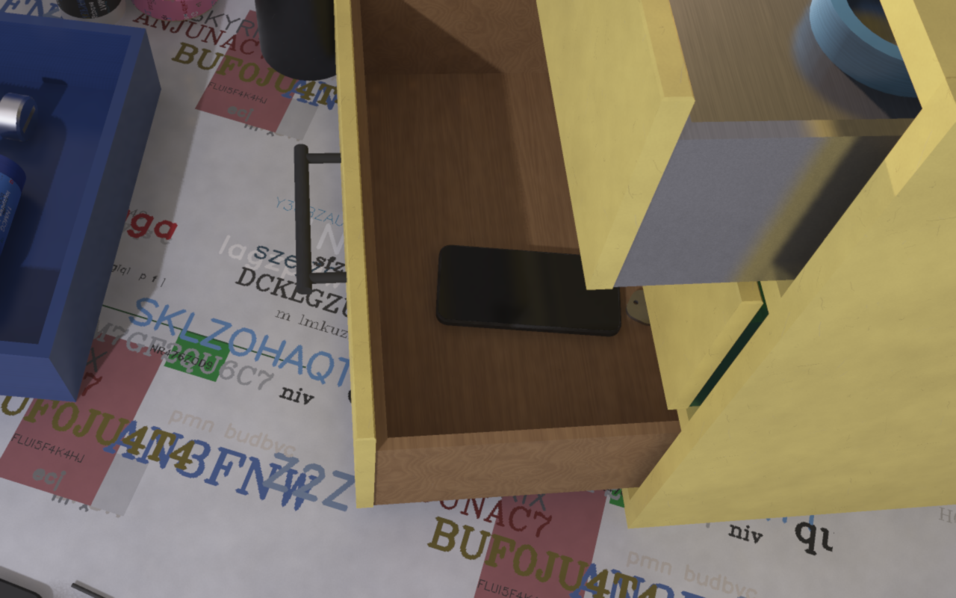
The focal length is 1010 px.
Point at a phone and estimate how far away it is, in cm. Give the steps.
Pixel: (522, 292)
Edge pixels: (437, 284), (620, 297)
Apparent size = sqrt((620 - 437)^2 + (297 - 284)^2) = 183 px
Actual size ≈ 14.6 cm
Depth = focal length * actual size / apparent size = 1010 * 14.6 / 183 = 80.6 cm
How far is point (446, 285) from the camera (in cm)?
79.6
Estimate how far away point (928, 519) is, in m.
0.77
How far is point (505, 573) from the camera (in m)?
0.72
